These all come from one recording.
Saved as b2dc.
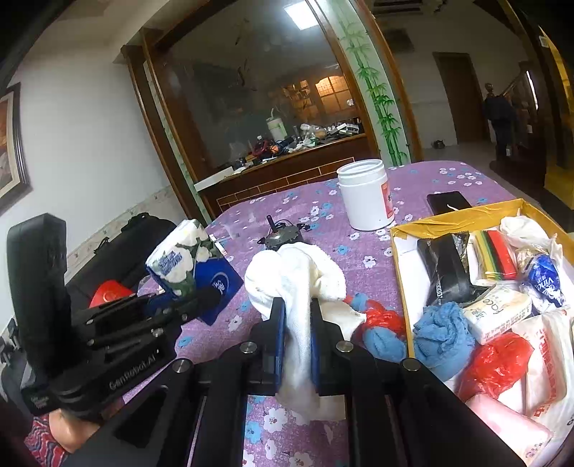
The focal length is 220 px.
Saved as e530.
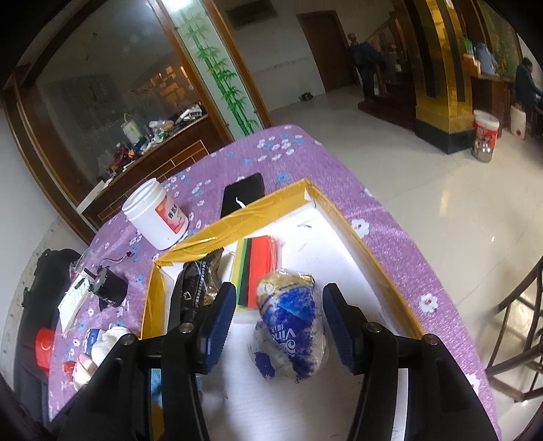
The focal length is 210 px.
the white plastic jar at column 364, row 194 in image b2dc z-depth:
13.0 inches
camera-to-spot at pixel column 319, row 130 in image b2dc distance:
45.5 inches
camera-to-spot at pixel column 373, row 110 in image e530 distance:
88.9 inches
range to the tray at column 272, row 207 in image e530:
9.6 inches
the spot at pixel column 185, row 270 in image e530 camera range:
8.3 inches
